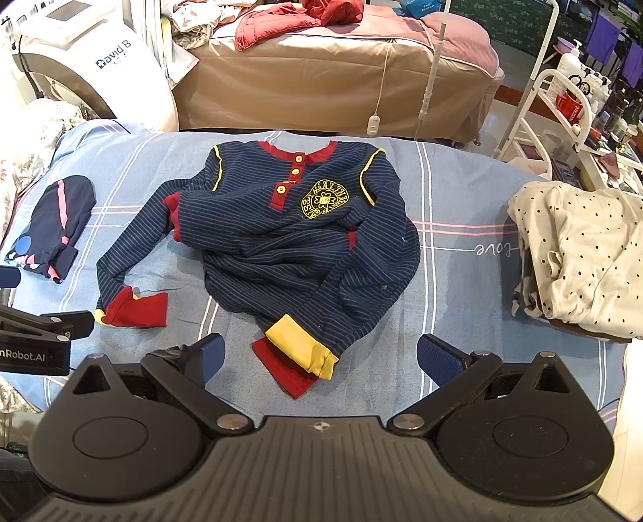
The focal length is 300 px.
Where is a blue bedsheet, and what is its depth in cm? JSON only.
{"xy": [456, 194], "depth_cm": 46.3}
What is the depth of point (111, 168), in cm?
49.4
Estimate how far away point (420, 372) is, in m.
0.336
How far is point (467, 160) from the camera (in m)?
0.503
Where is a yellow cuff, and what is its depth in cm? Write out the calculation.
Pixel: (284, 334)
Endpoints: (293, 360), (313, 337)
Size in the image = sqrt((313 - 293)^2 + (360 - 337)^2) = 30 px
Real size: about 3.5 cm
Distance from the camera = focal length * real size / size in the image = 300 * 3.5 / 30 = 35.0 cm
